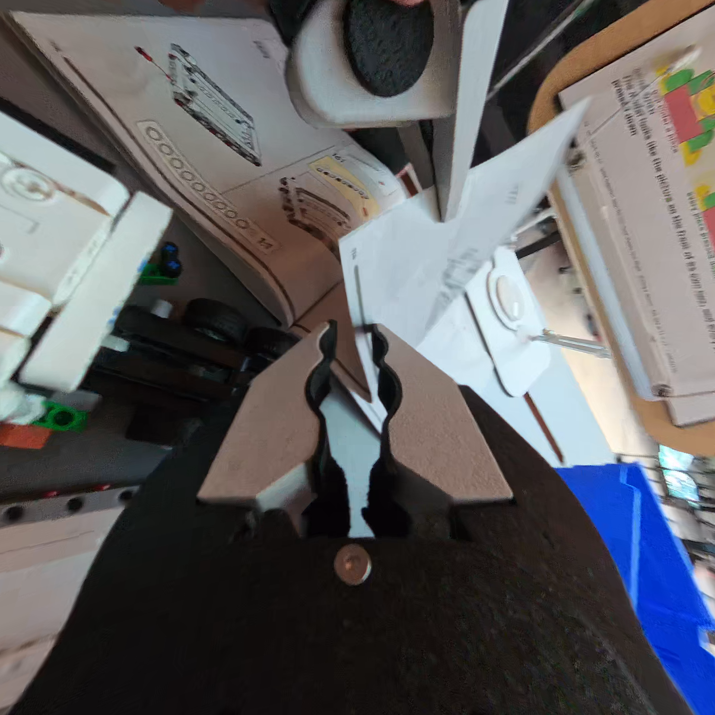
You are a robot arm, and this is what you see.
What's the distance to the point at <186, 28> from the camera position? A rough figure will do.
8 in
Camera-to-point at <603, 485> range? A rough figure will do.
10 in
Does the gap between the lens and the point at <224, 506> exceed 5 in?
no
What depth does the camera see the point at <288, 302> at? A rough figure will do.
7 in
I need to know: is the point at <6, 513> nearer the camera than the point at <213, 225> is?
yes
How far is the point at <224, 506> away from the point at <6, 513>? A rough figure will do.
4 in
